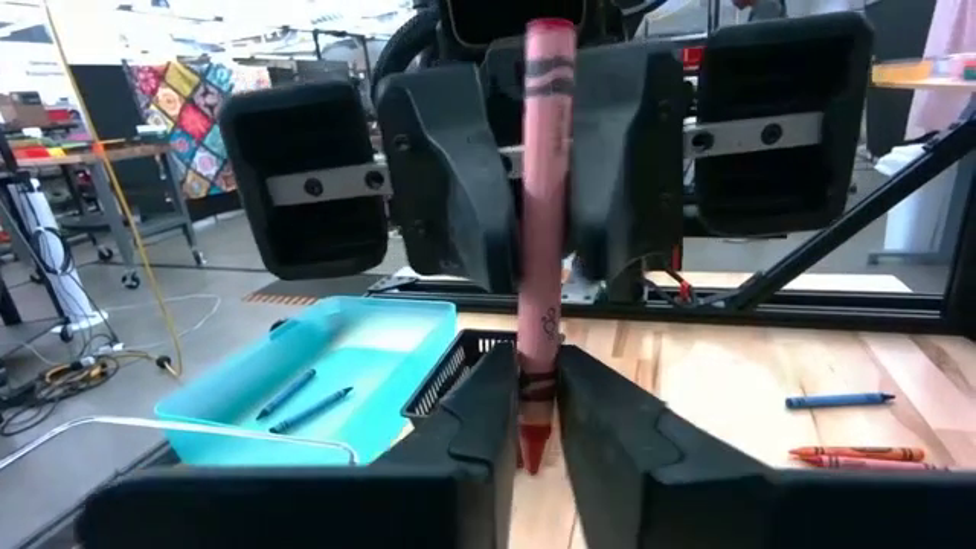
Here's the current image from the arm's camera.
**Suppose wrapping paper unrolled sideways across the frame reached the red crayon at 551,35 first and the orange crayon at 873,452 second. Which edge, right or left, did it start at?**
Left

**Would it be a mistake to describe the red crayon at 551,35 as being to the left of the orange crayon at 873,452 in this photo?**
No

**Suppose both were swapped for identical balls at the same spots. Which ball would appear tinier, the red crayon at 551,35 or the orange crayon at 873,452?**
The orange crayon

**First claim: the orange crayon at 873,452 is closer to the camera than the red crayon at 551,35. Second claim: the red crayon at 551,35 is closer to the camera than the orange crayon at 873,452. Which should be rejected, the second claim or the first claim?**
The first claim

